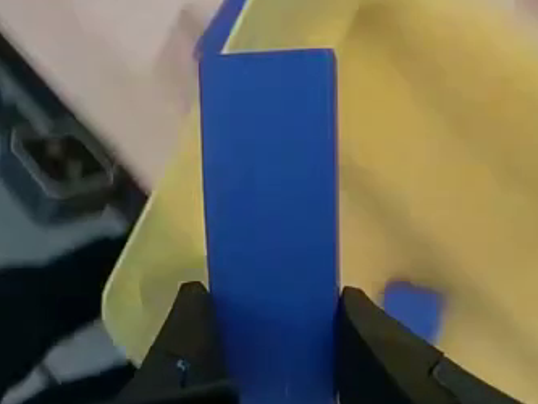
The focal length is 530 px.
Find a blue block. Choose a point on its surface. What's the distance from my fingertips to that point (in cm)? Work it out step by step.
Where the fingertips would meet: at (315, 312), depth ~ 10.9 cm
Blue block: at (270, 207), depth ~ 9.2 cm
Forward = object depth - fingertip depth = 9.2 - 10.9 = -1.7 cm
Right of the fingertips ~ -0.9 cm
Down from the fingertips ~ -2.1 cm
Distance = sqrt(forward**2 + right**2 + down**2) = sqrt((-1.7)**2 + (-0.9)**2 + (-2.1)**2) = 2.8 cm
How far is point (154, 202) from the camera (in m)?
0.214
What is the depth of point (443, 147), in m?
0.213
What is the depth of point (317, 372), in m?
0.096
